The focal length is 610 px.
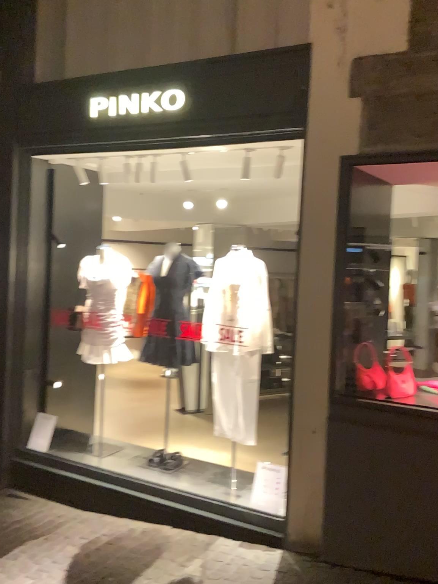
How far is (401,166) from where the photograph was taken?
337cm

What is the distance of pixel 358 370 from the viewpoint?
3.68 meters

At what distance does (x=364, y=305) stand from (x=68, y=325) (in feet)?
7.99

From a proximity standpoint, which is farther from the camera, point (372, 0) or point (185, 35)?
point (185, 35)

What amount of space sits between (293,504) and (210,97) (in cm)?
263

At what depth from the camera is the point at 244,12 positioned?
13.7 ft

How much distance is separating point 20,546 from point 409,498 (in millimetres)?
2435

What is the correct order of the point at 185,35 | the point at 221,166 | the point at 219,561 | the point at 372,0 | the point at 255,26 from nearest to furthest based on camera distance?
1. the point at 372,0
2. the point at 219,561
3. the point at 255,26
4. the point at 185,35
5. the point at 221,166

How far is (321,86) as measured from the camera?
3.60 metres

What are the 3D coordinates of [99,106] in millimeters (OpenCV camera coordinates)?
(-869, -1354, 4385)

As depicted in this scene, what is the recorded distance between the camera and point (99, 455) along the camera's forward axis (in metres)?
5.02

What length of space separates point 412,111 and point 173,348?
2.45m

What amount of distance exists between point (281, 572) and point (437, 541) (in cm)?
88

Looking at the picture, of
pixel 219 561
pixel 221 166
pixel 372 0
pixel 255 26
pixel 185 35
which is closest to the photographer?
pixel 372 0

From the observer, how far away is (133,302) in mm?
4785

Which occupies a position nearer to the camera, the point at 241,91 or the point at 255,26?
the point at 241,91

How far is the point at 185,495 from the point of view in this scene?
13.9 ft

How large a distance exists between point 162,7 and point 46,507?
3.87 m

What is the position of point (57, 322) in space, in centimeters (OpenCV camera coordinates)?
(-131, 24, 494)

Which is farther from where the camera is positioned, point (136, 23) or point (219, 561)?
point (136, 23)

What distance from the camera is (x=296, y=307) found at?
12.1 feet

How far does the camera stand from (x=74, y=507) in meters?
4.58

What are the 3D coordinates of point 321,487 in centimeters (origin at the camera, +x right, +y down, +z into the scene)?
(61, 115, 363)
